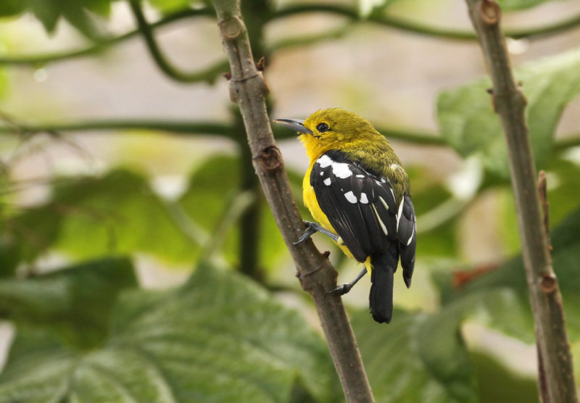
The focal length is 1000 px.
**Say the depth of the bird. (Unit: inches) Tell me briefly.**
Around 18.4 inches.

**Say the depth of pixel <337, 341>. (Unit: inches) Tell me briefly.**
Around 17.2 inches.

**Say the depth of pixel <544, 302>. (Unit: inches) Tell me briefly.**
Around 17.4 inches.

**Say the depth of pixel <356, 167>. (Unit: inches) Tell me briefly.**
Around 19.1 inches.

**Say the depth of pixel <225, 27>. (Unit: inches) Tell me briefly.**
Around 16.4 inches.

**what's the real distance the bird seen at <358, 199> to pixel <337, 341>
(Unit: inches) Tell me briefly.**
About 2.8 inches.

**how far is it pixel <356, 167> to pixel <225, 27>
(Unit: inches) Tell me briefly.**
Just about 4.2 inches.

